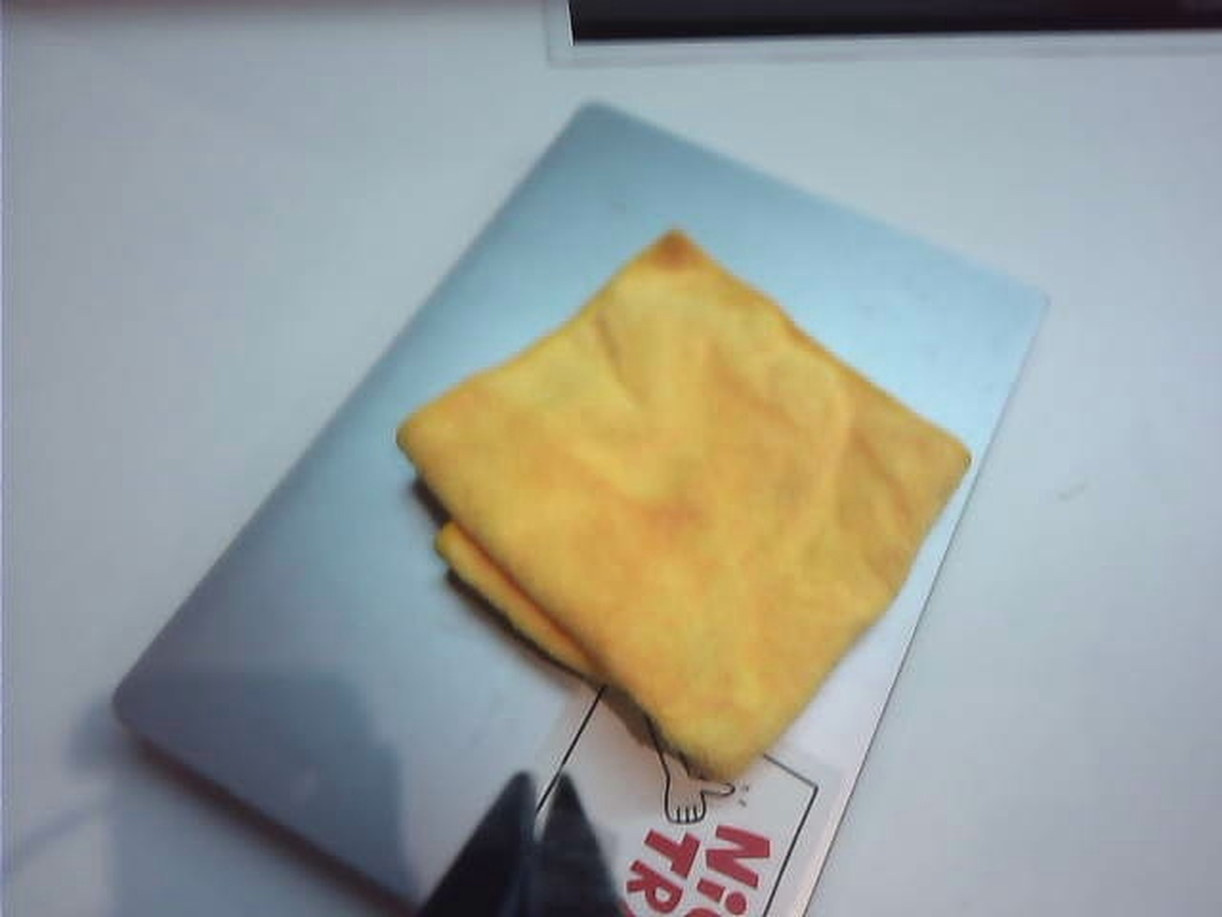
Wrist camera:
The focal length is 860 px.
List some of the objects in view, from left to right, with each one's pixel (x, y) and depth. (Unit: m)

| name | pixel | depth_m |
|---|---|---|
| silver laptop | [329, 673] | 0.292 |
| yellow cloth | [682, 497] | 0.301 |

